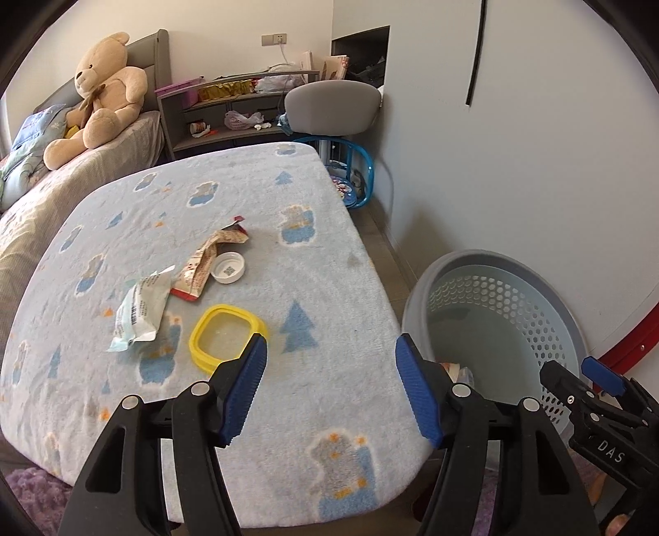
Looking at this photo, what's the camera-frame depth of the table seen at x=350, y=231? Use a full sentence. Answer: In camera coordinates, the table seen at x=350, y=231 has a depth of 328 mm.
